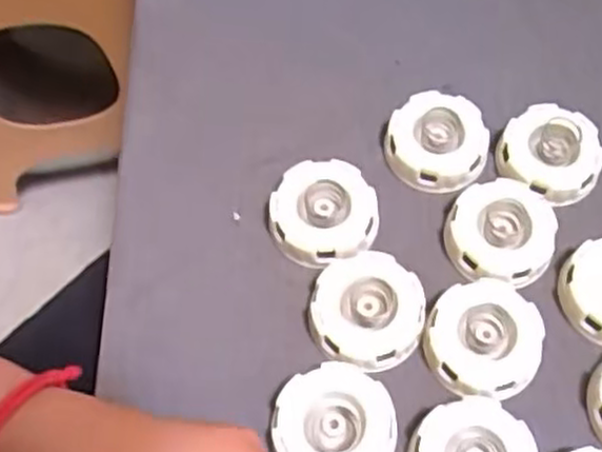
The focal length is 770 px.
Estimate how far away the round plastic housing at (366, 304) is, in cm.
42.0
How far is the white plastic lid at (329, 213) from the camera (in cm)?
44.9
